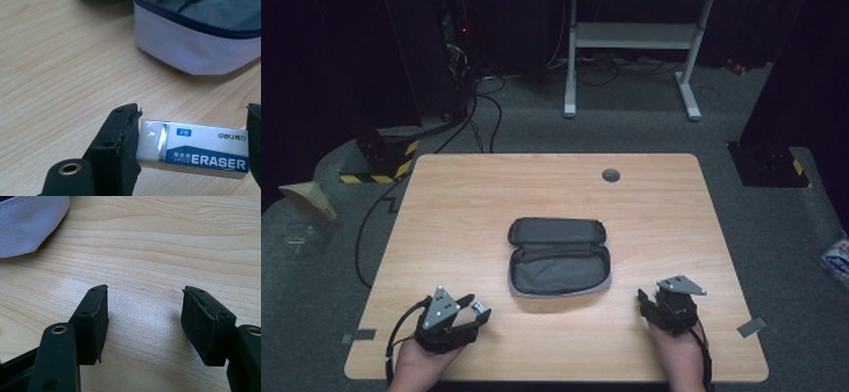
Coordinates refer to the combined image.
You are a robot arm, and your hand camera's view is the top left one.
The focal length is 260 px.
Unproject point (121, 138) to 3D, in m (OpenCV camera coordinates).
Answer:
(-0.002, 0.012, 0.078)

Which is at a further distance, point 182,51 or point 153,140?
point 182,51

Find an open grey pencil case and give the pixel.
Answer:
(224,16)

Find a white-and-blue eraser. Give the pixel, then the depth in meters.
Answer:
(194, 150), 0.090 meters

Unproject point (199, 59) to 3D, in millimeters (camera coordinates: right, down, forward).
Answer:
(45, -25, 163)

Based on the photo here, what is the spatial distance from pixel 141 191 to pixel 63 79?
0.355 ft

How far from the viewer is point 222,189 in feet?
0.45

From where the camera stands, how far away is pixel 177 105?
17.8cm

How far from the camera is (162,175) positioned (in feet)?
0.48

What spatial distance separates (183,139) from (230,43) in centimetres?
8.6

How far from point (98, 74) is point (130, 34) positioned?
5.3 centimetres

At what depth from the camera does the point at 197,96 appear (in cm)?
18.1

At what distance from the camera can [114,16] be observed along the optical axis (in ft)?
0.84

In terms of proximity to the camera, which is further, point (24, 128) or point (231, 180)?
point (24, 128)

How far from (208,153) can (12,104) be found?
15.4cm

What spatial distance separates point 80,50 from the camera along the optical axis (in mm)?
227

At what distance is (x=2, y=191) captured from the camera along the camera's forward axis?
153 mm

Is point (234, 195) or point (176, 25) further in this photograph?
point (176, 25)

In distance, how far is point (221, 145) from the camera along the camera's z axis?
0.09m

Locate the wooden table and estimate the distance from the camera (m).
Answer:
(5,63), 0.225 m
